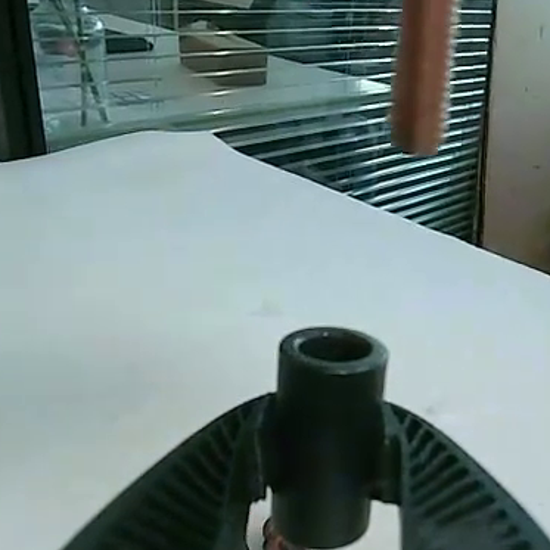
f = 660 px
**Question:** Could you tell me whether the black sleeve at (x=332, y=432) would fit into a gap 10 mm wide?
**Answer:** No.

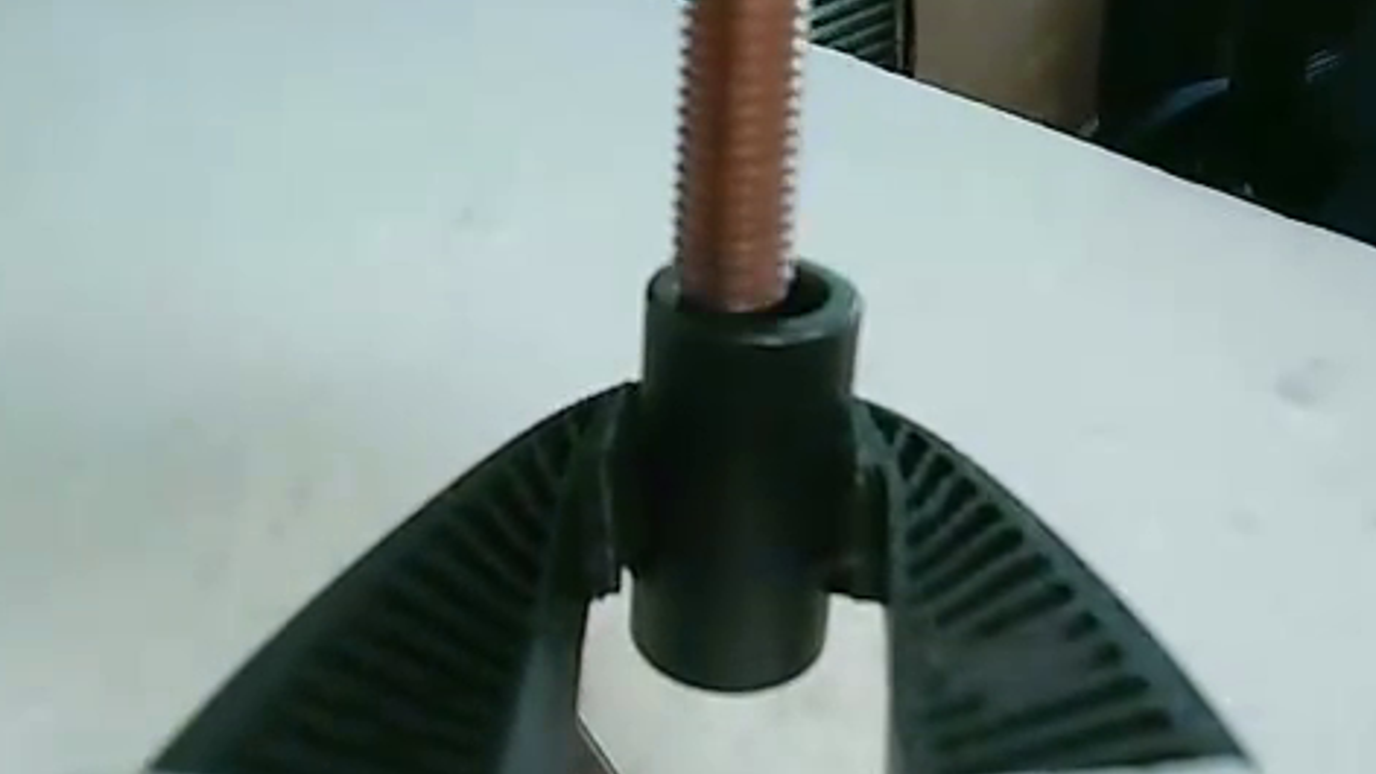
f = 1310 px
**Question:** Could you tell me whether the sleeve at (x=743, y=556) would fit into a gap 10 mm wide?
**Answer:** No.

